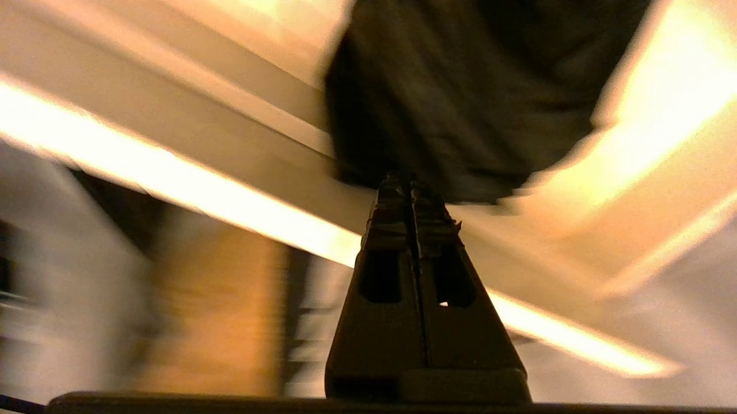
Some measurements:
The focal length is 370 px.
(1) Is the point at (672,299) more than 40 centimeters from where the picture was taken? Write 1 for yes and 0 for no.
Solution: 1
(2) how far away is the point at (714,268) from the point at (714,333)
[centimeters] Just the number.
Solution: 11.2
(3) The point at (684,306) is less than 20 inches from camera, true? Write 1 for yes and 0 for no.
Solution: 0
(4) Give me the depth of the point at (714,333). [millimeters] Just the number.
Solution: 641
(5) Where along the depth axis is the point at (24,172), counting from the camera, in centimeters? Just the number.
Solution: 29.4
